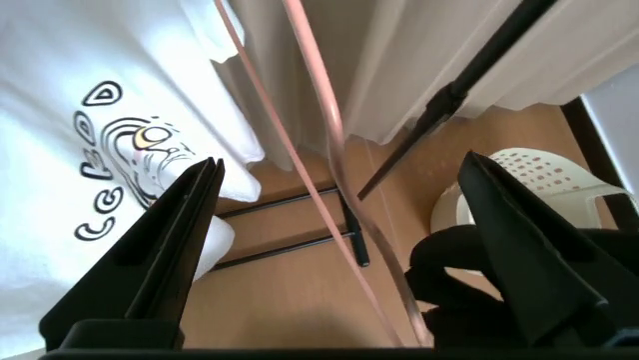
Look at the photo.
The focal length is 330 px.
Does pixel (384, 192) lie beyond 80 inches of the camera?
no
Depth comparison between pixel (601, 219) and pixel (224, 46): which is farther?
pixel (601, 219)
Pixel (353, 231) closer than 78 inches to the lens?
yes
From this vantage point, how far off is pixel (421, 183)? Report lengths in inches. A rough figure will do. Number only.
48
